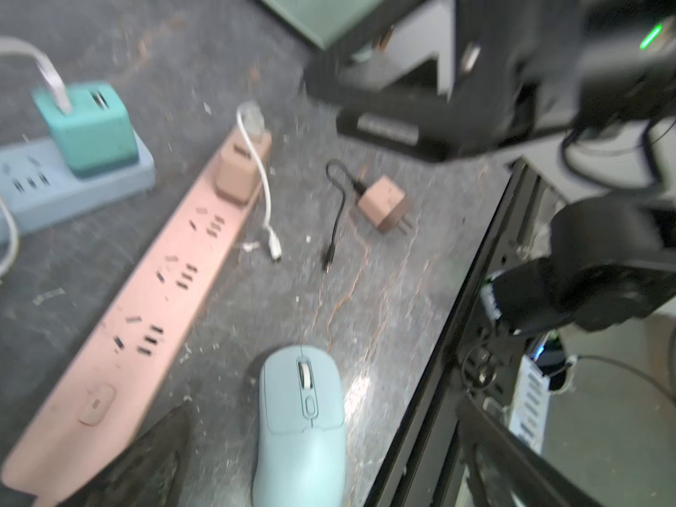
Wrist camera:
If the arm jogs its gripper a bit to the right in the camera image, does that move it toward or away from the pink power strip? Answer: away from
Were the pink power strip dragged directly away from the gripper, would it drift left or right in this view? Answer: left
